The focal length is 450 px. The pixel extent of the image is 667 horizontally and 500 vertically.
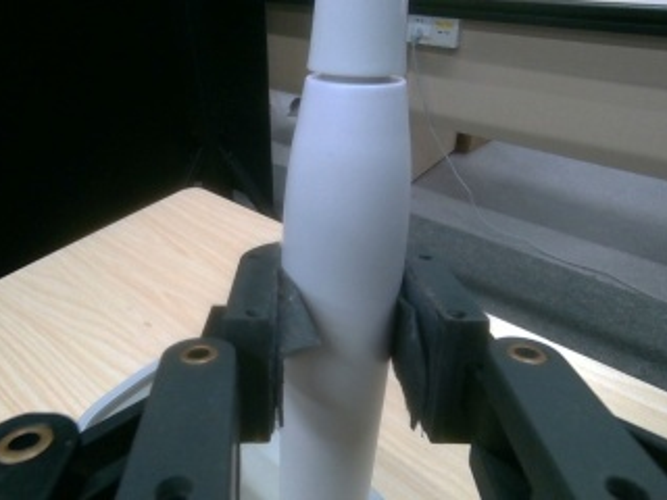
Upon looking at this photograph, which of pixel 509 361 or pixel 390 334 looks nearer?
pixel 509 361

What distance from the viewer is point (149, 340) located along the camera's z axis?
389 mm

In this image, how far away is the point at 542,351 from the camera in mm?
74

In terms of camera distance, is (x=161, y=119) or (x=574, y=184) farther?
(x=574, y=184)

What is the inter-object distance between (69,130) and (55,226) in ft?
0.732

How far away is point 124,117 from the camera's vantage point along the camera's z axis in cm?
106.8

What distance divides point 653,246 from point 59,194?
170.8 cm

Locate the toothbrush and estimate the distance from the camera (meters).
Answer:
(342, 259), 0.086 meters

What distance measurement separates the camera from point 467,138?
197.5 centimetres

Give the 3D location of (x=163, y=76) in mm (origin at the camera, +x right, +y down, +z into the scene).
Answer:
(-442, -452, 1138)

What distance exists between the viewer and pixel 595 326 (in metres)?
1.250

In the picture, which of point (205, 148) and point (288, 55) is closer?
point (205, 148)

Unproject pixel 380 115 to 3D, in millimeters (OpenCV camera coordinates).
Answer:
(8, -24, 80)

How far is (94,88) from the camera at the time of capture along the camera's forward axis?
0.976m

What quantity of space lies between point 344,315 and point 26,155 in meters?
1.042

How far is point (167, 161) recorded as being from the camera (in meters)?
1.234

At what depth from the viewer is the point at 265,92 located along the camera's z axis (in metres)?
1.358

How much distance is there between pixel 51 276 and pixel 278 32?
5.133 ft
